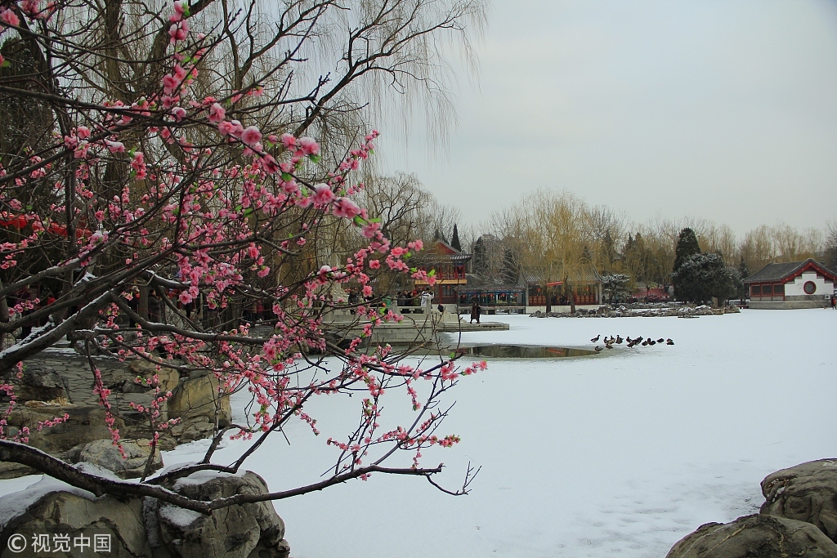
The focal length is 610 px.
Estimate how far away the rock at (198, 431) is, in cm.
694.9
